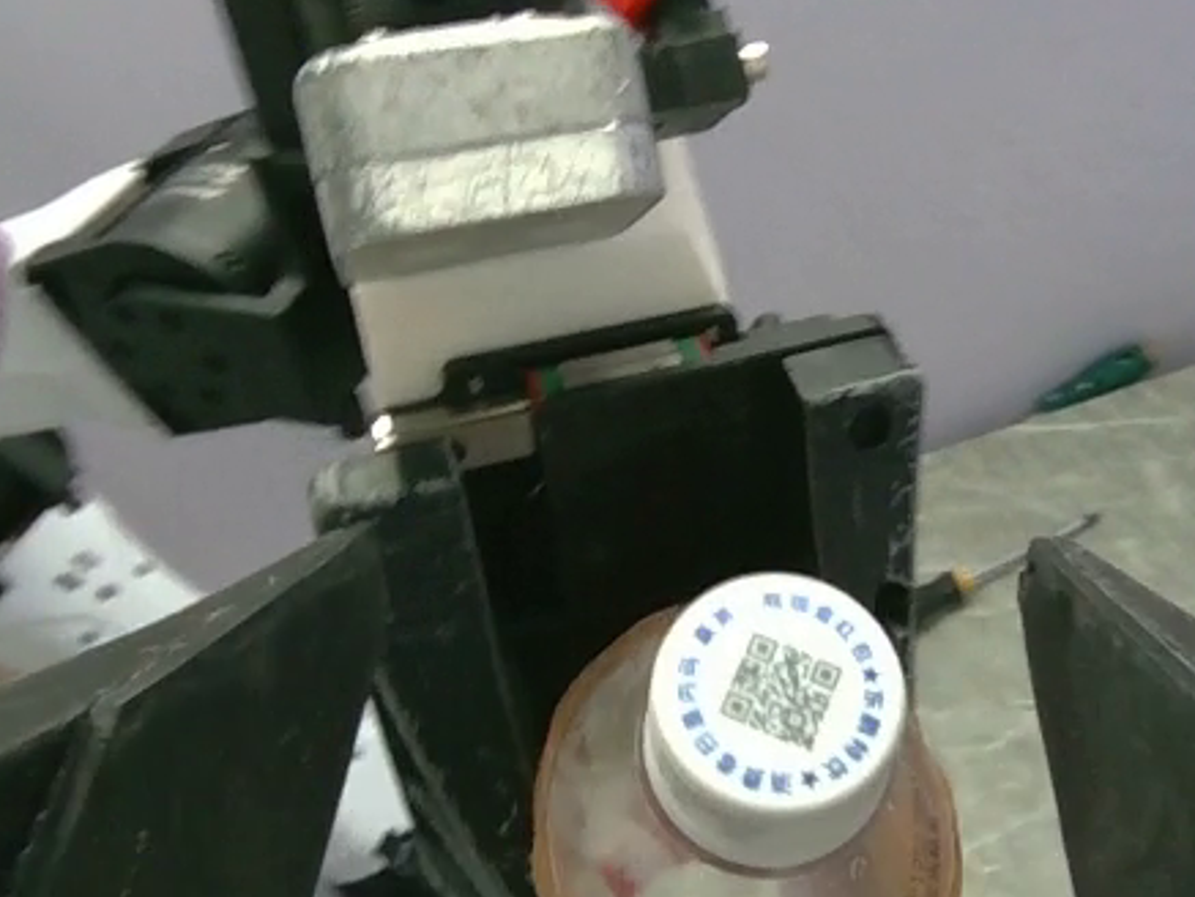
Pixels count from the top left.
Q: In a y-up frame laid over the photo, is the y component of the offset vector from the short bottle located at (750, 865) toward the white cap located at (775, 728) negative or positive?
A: Positive.
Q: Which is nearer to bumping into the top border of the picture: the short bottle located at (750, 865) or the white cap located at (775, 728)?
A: The white cap.
